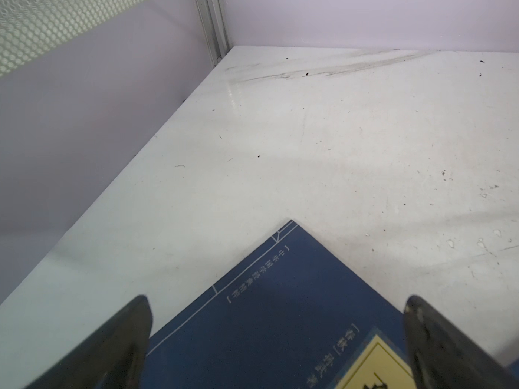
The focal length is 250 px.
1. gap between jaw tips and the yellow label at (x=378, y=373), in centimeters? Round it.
roughly 6cm
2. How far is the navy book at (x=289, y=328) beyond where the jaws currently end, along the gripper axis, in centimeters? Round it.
roughly 2cm
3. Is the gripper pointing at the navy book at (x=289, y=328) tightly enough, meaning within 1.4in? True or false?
false
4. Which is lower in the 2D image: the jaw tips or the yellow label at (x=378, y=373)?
the yellow label at (x=378, y=373)
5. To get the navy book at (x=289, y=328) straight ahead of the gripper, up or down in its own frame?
down
